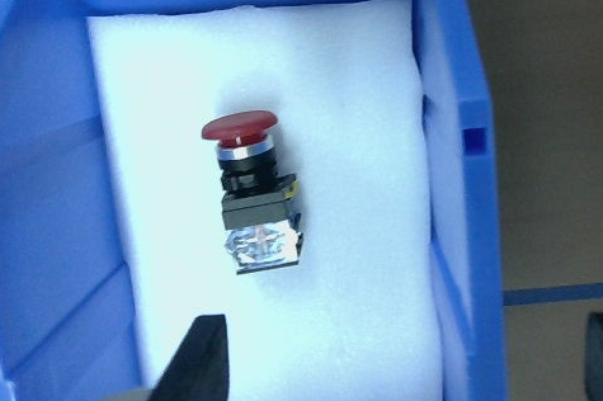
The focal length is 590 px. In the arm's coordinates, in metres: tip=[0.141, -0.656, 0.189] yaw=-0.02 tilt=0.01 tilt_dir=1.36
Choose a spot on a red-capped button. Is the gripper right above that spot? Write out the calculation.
Red-capped button: at (243, 128)
Spot straight below the gripper: (391, 191)
Offset right in the image: about -0.071 m
Offset up in the image: about 0.040 m
Image right, in the arm's axes = (cos(yaw), sin(yaw)) = (cos(-0.02), sin(-0.02)) = (1.000, -0.020)
Image up, in the arm's axes = (-sin(yaw), cos(yaw)) = (0.020, 1.000)
Move = offset right * image right + offset up * image up = -0.071 * (1.000, -0.020) + 0.040 * (0.020, 1.000) = (-0.070, 0.041) m
Goal = tip + move = (0.141, -0.656) + (-0.070, 0.041) = (0.071, -0.615) m
Distance to move = sqrt((-0.070)^2 + 0.041^2) = 0.081 m
Lined up (within 0.02 m)? 0.081 >= 0.02, so no
